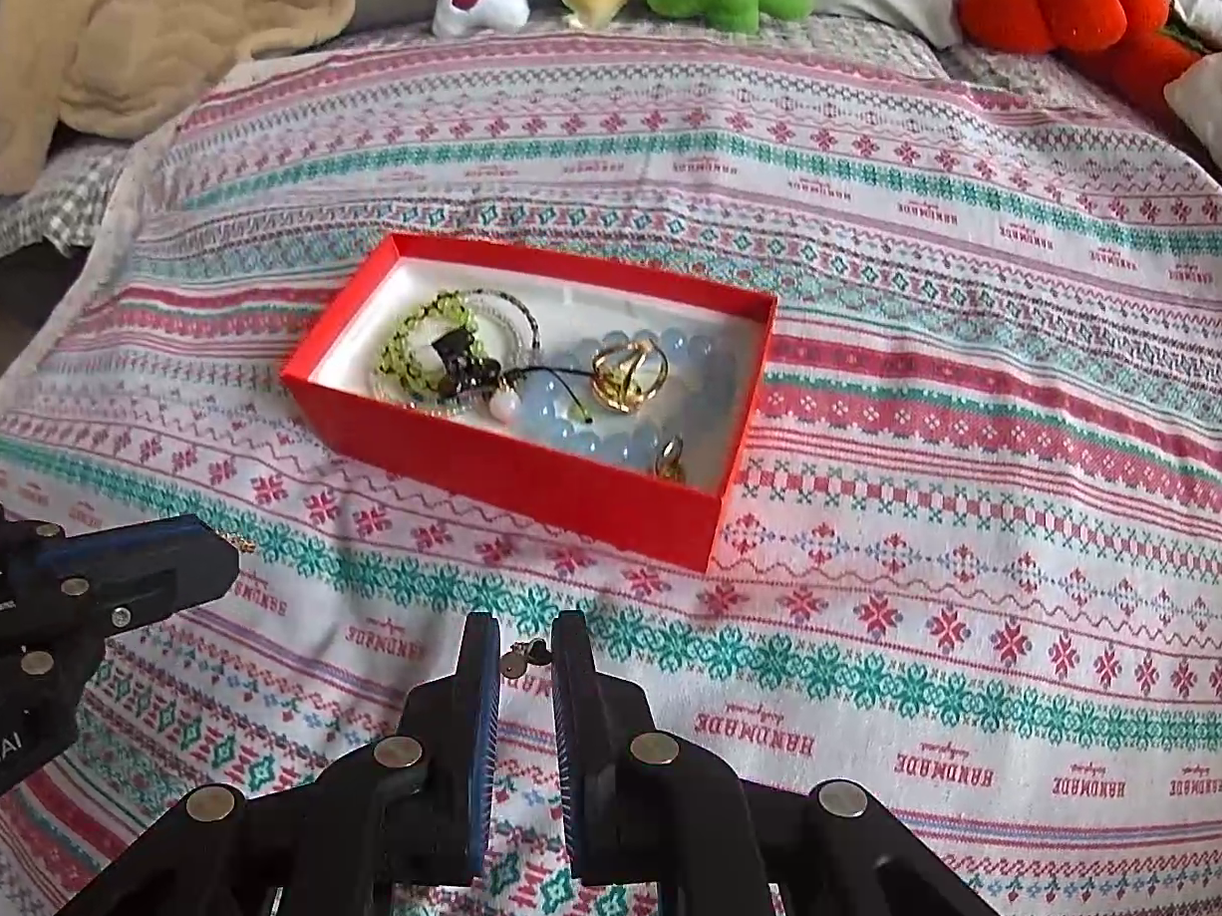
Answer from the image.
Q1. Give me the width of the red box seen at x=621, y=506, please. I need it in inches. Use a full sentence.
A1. Width-wise, the red box seen at x=621, y=506 comes in at 4.3 in.

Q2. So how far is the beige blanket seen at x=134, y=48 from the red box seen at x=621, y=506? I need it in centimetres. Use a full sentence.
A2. The red box seen at x=621, y=506 lies at a distance from the beige blanket seen at x=134, y=48 of about 99.9 cm.

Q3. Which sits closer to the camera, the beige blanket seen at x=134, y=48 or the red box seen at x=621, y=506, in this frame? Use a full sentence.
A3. Checking the beige blanket seen at x=134, y=48 against the red box seen at x=621, y=506, the one with less depth is the red box.

